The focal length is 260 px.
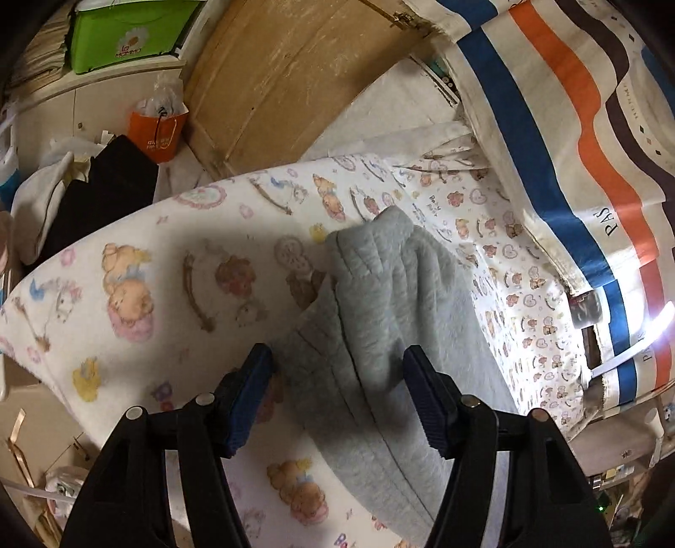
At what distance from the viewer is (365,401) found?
0.111 meters

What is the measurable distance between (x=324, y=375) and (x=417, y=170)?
1.401 ft

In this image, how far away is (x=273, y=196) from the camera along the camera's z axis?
0.159 metres

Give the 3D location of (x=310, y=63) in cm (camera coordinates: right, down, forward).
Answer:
(-7.4, -64.0, 55.9)

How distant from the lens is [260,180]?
15.9cm

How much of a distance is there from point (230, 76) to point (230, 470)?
3.460ft

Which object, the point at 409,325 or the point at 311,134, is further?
the point at 311,134

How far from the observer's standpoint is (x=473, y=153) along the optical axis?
1.200 feet

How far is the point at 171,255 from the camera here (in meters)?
0.102

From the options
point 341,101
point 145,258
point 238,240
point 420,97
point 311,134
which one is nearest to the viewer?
point 145,258

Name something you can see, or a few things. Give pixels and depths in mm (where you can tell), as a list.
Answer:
- green box (126, 30)
- orange bag (157, 135): 613 mm
- wooden panel (295, 76): 598 mm
- pants (379, 287): 120 mm

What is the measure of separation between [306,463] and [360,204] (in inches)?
8.01

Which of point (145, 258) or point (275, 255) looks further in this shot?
point (275, 255)

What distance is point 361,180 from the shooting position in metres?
0.251

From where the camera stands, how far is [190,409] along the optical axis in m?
0.066

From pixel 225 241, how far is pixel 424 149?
401 millimetres

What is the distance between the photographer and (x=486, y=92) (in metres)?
0.291

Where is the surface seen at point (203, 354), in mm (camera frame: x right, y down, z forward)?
(-57, 32, 99)
